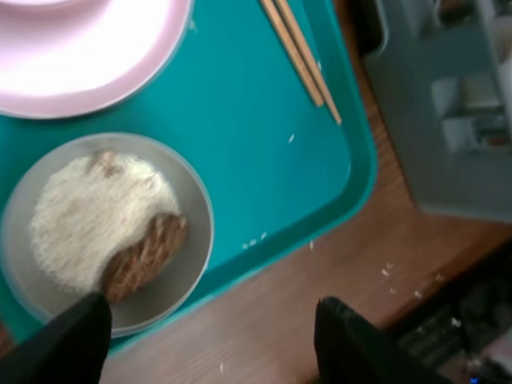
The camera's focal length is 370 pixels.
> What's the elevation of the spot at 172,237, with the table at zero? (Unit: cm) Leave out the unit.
3.2
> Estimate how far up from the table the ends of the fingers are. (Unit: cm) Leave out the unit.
18.1
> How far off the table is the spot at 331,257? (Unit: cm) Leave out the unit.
0.0
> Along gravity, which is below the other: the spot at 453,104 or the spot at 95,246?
spot at 95,246
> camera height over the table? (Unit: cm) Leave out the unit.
26.8
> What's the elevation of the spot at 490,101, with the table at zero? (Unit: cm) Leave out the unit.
8.7
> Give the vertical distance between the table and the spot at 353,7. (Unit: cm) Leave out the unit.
0.0
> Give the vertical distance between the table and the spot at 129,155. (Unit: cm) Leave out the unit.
1.7
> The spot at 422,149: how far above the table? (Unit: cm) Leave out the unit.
2.7
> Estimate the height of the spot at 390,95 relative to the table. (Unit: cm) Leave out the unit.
1.5
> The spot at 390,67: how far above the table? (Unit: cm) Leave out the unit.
2.4
